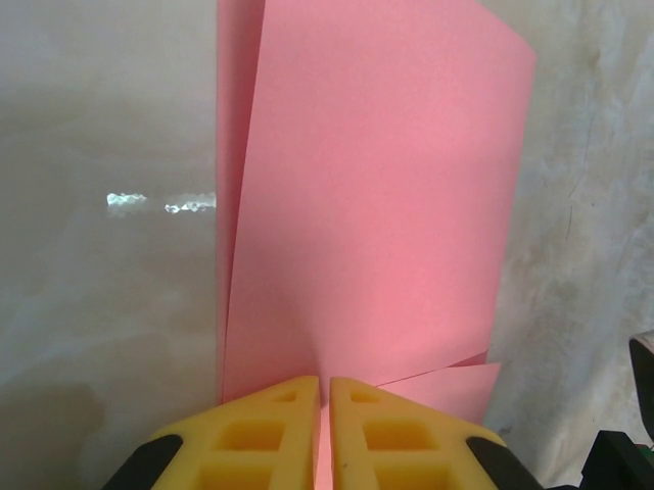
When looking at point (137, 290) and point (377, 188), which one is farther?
point (377, 188)

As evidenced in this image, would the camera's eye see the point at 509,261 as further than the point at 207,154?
Yes

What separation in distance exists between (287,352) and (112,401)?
0.115 ft

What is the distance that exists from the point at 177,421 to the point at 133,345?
18 millimetres

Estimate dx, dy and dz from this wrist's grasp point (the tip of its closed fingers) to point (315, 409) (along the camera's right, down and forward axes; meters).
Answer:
(-0.002, -0.003, -0.016)

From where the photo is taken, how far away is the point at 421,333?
11.6cm

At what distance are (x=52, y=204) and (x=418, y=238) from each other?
3.27 inches

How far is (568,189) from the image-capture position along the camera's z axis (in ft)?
0.539

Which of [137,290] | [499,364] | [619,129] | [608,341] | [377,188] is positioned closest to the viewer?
[137,290]

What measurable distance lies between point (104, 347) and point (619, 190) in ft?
0.768

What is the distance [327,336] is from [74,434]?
0.171 ft

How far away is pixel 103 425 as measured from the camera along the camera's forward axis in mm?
68

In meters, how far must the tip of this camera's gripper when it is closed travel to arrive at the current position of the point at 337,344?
0.012

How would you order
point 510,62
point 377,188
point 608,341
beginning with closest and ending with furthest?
point 377,188, point 510,62, point 608,341

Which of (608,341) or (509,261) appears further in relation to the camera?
(608,341)

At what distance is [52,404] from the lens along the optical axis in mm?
63

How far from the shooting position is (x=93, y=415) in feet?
0.219

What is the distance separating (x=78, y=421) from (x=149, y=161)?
0.044 metres

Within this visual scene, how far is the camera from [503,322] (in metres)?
0.146

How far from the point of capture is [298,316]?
8.9cm

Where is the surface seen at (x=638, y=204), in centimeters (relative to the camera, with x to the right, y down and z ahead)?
(17.6, -2.4, 22.0)

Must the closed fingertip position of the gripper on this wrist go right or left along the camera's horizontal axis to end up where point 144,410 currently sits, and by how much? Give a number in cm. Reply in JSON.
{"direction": "left", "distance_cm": 3.2}

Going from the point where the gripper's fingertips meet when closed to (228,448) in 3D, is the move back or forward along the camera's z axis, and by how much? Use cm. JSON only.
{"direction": "back", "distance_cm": 2.5}

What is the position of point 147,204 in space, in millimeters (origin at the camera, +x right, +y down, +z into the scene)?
(-29, -7, 67)

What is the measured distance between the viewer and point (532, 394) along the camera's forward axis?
0.173 metres

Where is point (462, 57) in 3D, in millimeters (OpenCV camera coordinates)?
(39, -52, 108)

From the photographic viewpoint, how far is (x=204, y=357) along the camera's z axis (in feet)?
0.254
